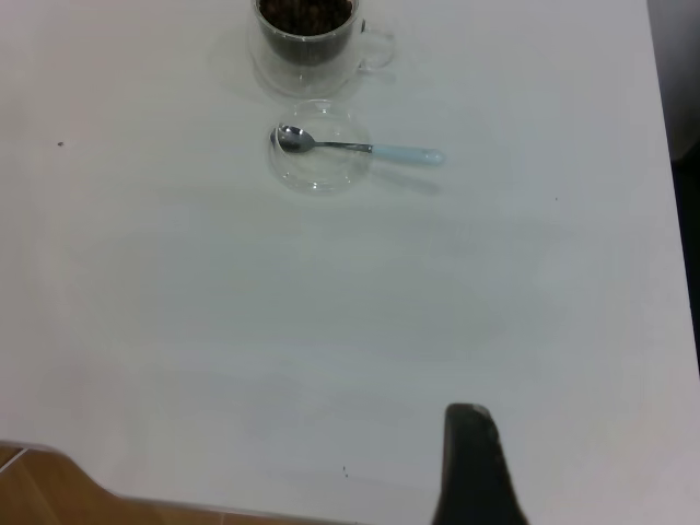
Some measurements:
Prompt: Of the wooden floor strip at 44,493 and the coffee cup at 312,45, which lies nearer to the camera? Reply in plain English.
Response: The coffee cup is closest.

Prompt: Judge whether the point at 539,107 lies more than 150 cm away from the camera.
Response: No.

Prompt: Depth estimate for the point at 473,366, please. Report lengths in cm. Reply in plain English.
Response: The point at 473,366 sits about 48.6 cm away.

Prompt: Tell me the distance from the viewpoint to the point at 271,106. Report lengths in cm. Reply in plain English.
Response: Maybe 58.0 cm.

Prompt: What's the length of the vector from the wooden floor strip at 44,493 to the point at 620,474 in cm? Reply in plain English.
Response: About 126.2 cm.

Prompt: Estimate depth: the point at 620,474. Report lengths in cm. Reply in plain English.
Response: Around 45.8 cm.

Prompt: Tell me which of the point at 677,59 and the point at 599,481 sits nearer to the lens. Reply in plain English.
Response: Going with the point at 599,481.

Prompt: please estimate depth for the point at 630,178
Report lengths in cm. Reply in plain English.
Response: 56.6 cm or so.

